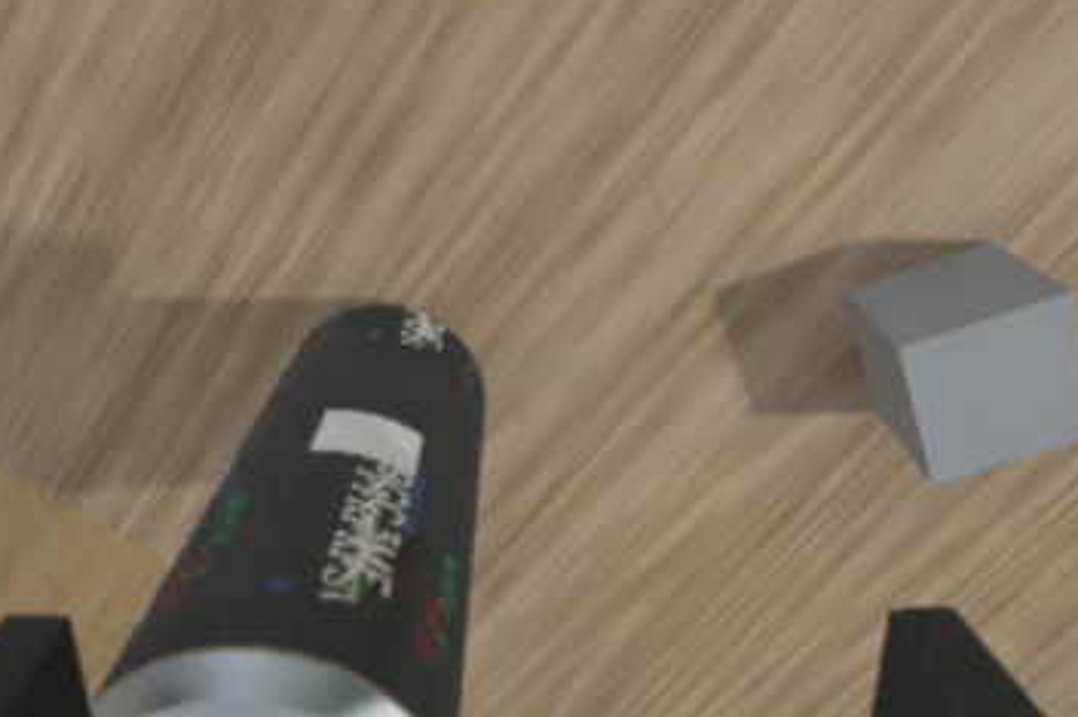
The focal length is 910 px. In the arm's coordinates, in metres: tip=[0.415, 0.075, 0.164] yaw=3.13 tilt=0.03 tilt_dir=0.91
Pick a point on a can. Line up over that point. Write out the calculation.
Can: at (307, 635)
Going straight down, the gripper lands at: (502, 286)
Offset right in the picture ~ -0.023 m
Offset up in the picture ~ -0.004 m
Picture right, in the arm's axes = (cos(yaw), sin(yaw)) = (cos(3.13), sin(3.13)) = (-1.000, 0.012)
Picture up, in the arm's axes = (-sin(yaw), cos(yaw)) = (-0.012, -1.000)
Move = offset right * picture right + offset up * picture up = -0.023 * (-1.000, 0.012) + (-0.004) * (-0.012, -1.000) = (0.023, 0.004) m
Goal = tip + move = (0.415, 0.075) + (0.023, 0.004) = (0.438, 0.079) m
Distance to move = sqrt(0.023**2 + 0.004**2) = 0.023 m
Lined up before the move (within 0.02 m)? 0.023 >= 0.02, so no
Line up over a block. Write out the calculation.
Block: at (972, 360)
Going straight down, the gripper lands at: (502, 286)
Offset right in the picture ~ 0.103 m
Offset up in the picture ~ -0.004 m
Picture right, in the arm's axes = (cos(yaw), sin(yaw)) = (cos(3.13), sin(3.13)) = (-1.000, 0.012)
Picture up, in the arm's axes = (-sin(yaw), cos(yaw)) = (-0.012, -1.000)
Move = offset right * picture right + offset up * picture up = 0.103 * (-1.000, 0.012) + (-0.004) * (-0.012, -1.000) = (-0.103, 0.005) m
Goal = tip + move = (0.415, 0.075) + (-0.103, 0.005) = (0.312, 0.080) m
Distance to move = sqrt((-0.103)**2 + 0.005**2) = 0.103 m
Lined up before the move (within 0.02 m)? 0.103 >= 0.02, so no
